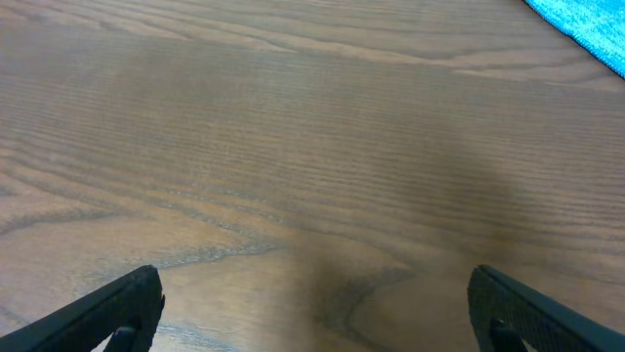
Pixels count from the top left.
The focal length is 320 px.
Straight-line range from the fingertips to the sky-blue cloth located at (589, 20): 38.2 cm.
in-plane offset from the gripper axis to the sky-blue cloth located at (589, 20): 26.4 cm right, 8.1 cm up.
